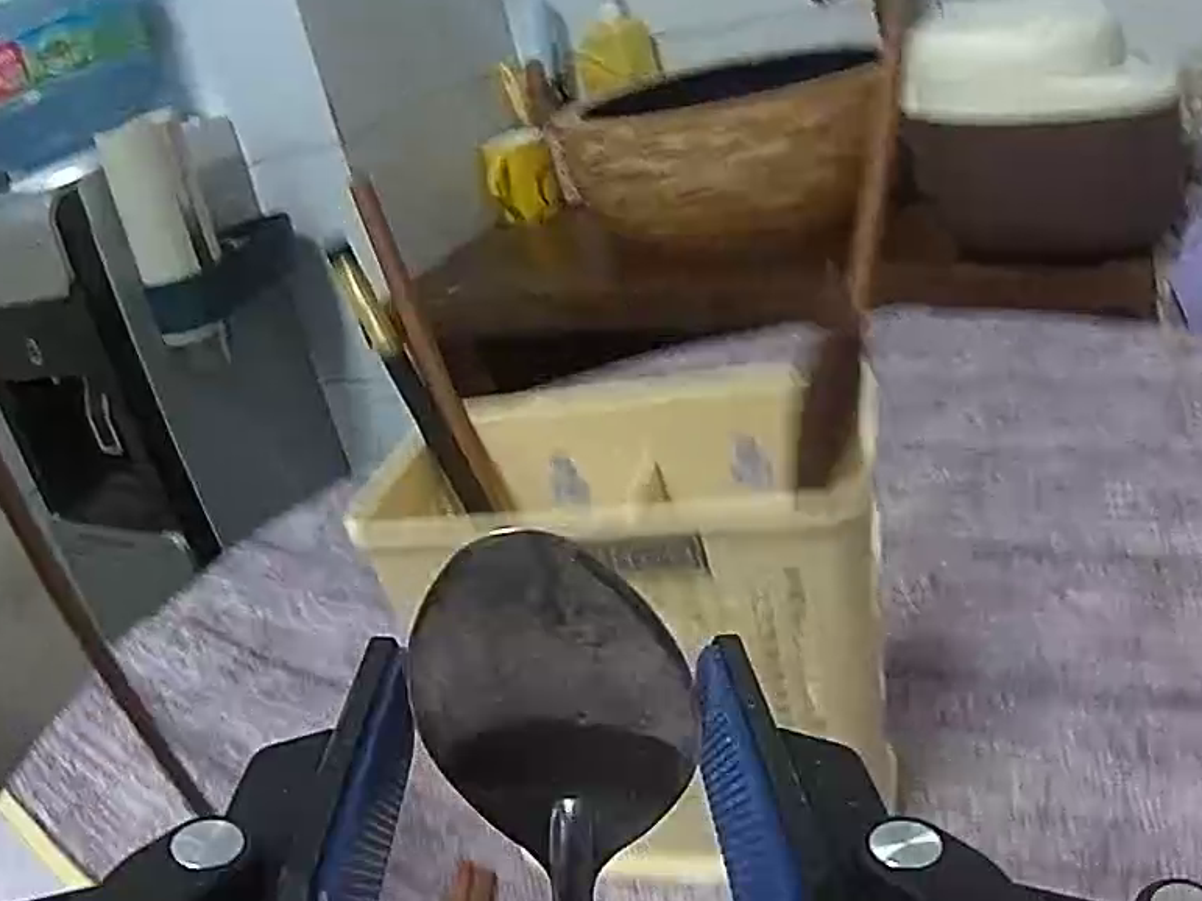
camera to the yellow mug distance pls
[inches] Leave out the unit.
46.5
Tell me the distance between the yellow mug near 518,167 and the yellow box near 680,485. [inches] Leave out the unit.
37.4
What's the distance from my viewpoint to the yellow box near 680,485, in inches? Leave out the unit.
11.7
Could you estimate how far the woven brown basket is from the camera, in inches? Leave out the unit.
31.0
